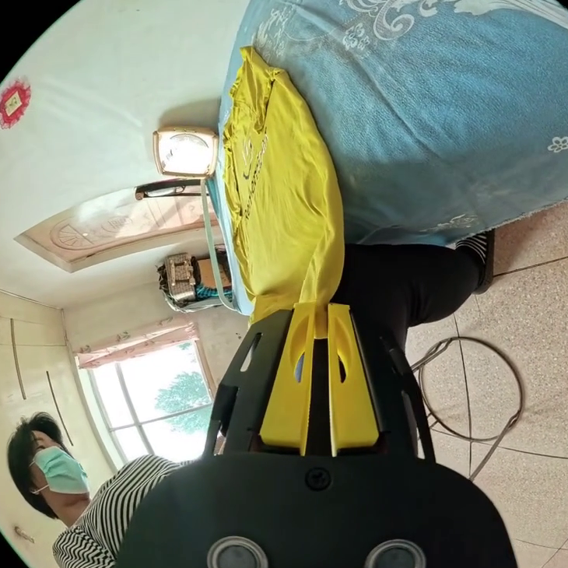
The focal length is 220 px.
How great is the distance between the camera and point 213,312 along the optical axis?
3.374 m

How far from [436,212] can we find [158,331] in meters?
3.481

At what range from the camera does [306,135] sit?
0.852 feet

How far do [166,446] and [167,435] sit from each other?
218 mm

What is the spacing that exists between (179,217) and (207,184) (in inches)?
34.38

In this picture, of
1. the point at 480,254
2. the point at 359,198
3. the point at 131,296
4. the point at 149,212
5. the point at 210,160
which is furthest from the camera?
the point at 131,296

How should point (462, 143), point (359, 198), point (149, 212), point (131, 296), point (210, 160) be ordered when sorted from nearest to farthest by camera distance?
1. point (462, 143)
2. point (359, 198)
3. point (210, 160)
4. point (149, 212)
5. point (131, 296)

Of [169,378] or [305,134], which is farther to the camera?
[169,378]

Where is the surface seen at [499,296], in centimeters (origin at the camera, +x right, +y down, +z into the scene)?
(63.3, 1.7, 44.1)

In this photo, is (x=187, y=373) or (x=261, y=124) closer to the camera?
(x=261, y=124)

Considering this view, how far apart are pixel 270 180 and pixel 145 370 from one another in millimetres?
3658

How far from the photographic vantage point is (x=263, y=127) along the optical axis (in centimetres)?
44.8

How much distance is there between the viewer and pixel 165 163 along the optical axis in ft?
3.728

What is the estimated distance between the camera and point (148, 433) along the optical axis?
2.717m

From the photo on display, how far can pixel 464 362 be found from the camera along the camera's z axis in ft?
1.871

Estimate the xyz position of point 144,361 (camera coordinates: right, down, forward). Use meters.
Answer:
(-2.255, 1.135, 2.962)

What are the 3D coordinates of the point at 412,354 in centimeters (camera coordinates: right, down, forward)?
(56.4, 30.3, 81.6)

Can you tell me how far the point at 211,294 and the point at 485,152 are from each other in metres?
2.922

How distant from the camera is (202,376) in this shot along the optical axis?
10.559 ft

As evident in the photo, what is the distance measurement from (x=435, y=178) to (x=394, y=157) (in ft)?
0.146

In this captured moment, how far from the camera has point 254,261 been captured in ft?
2.241

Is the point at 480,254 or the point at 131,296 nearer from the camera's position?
the point at 480,254

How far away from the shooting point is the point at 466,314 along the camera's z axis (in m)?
0.562
